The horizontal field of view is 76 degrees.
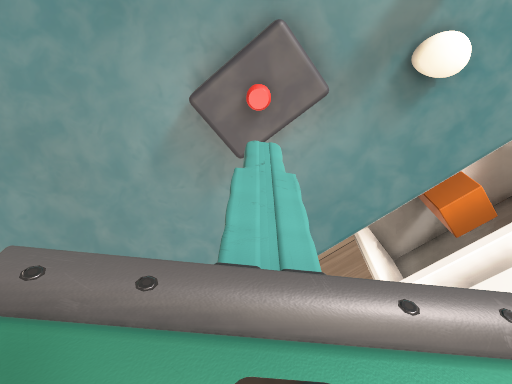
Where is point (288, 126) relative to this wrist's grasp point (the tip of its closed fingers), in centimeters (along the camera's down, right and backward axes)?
(-6.9, 4.1, -24.0)

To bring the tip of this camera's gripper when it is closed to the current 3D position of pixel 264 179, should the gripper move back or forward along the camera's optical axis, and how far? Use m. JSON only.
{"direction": "back", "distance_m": 0.054}

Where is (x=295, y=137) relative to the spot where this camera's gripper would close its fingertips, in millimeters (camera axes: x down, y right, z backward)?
(-55, 51, -247)

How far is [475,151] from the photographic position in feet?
1.52

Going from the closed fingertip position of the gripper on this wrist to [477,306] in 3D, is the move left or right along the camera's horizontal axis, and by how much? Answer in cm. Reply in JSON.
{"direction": "right", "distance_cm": 4.8}

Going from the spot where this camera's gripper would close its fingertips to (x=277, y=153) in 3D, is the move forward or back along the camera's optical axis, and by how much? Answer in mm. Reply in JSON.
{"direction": "back", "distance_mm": 22}

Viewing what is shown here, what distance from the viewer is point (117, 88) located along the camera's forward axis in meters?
0.42

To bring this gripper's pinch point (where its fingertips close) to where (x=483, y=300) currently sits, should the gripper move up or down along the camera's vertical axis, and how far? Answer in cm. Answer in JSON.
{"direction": "down", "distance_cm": 4.6}

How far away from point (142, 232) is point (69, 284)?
48.2 cm

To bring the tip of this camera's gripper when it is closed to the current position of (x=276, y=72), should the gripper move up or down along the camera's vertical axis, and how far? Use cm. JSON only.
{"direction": "up", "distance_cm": 11.3}

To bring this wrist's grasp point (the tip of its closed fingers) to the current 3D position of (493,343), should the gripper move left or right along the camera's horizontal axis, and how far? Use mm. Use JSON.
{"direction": "right", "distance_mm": 45}

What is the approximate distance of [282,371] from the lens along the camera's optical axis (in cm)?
5.6

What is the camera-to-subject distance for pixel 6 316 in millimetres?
61

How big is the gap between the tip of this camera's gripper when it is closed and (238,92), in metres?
0.20

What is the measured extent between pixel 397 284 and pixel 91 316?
6.8 centimetres

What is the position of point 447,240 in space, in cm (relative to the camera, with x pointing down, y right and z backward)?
(13.0, 51.5, -88.3)

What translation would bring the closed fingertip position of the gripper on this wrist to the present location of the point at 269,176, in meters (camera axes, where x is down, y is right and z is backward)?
(0.013, 0.003, 0.051)

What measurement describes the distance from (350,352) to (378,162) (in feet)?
1.46

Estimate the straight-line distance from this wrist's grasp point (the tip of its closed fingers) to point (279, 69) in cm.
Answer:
19.8

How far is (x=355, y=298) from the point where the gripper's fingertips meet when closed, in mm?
141
